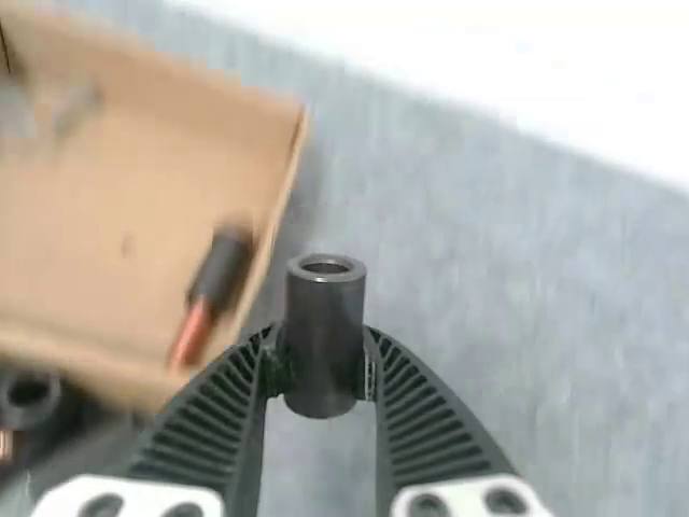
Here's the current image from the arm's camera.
pixel (544, 339) distance to camera (centimetres): 27.2
shallower of pixel (427, 487) and pixel (387, 208): pixel (427, 487)
pixel (517, 124) vs pixel (389, 351) closest: pixel (389, 351)
viewer distance to pixel (592, 106) (centimetres): 35.9
estimated 3D distance, pixel (592, 106) to pixel (387, 208) (centimetres): 18.6
distance from pixel (66, 395) to pixel (544, 339) (centimetres): 23.0
range to pixel (66, 395) (centimetres): 16.2
point-to-point distance pixel (427, 487)–pixel (389, 351) (centimetres): 3.9
